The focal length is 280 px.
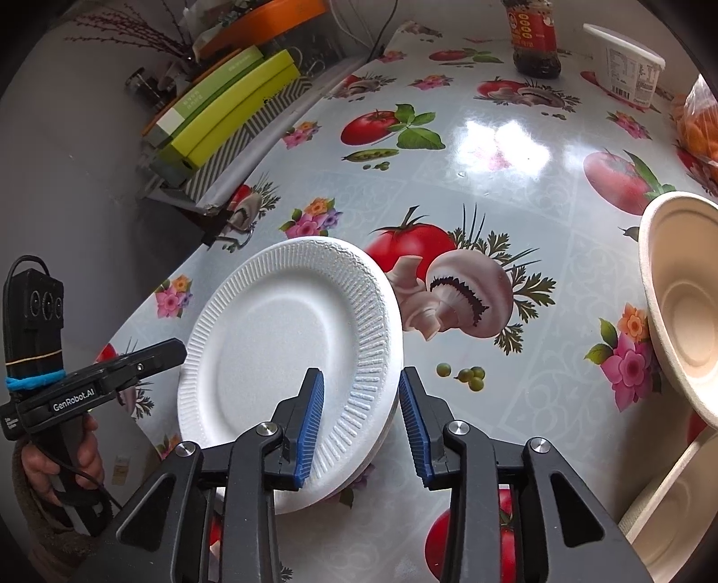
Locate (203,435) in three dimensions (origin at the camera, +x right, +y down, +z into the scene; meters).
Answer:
(-0.109, 0.091, 0.157)

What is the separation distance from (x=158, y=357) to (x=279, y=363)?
0.311ft

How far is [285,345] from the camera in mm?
161

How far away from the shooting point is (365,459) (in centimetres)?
10.3

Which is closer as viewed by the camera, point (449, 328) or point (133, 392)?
point (449, 328)

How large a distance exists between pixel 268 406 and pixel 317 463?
0.190 feet

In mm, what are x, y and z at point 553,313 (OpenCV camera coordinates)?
(103, 5, 121)

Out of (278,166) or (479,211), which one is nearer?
(479,211)

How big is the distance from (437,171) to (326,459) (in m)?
0.20

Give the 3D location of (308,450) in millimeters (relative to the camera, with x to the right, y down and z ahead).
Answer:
(-17, 49, 82)

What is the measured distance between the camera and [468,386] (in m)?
0.13

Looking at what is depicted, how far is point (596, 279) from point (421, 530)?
0.17 m

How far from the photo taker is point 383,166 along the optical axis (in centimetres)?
21.5

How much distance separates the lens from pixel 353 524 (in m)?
0.12

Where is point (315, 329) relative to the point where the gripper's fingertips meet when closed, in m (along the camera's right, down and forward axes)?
(-0.025, -0.023, 0.025)

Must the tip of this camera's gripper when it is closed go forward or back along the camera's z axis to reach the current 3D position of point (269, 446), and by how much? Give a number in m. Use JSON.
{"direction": "back", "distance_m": 0.057}

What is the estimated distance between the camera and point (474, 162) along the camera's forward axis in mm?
180

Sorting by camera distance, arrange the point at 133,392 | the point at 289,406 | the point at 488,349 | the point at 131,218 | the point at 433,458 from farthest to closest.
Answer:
the point at 131,218 → the point at 133,392 → the point at 488,349 → the point at 289,406 → the point at 433,458

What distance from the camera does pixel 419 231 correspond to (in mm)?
174

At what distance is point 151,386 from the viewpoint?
0.23 meters

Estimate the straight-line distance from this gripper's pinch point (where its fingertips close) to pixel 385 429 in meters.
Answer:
0.03

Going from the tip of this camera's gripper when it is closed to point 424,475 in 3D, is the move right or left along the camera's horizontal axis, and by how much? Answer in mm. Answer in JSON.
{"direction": "right", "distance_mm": 18}

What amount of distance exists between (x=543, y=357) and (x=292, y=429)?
0.396ft

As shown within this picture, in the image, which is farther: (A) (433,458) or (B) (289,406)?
(B) (289,406)

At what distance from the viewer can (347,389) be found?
0.413 ft

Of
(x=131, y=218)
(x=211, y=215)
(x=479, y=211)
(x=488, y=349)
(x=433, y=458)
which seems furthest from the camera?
(x=131, y=218)

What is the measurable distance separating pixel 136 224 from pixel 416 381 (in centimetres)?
110.6
